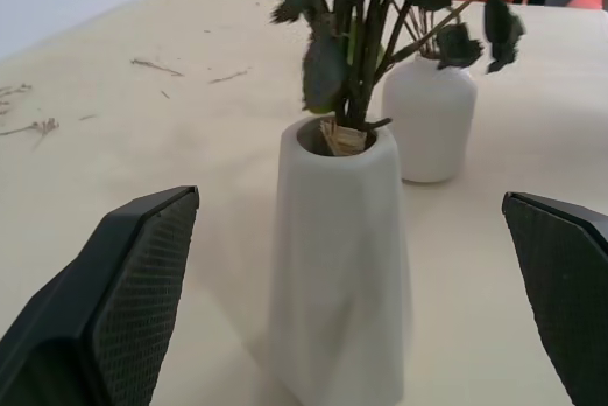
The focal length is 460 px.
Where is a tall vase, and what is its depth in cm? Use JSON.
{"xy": [338, 267], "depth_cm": 17.8}
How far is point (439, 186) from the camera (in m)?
0.37
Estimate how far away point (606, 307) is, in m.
0.07
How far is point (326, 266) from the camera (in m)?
0.18
